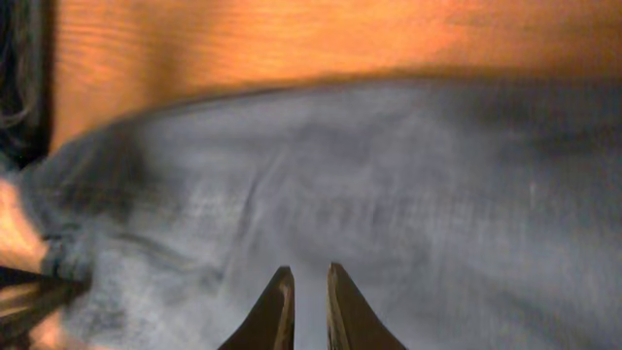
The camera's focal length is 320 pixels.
fingertips to the cloth at pixel [408, 175] along approach axis ... 101 millimetres
sideways offset of the cloth at pixel [408, 175] from fingertips ... 60 millimetres right
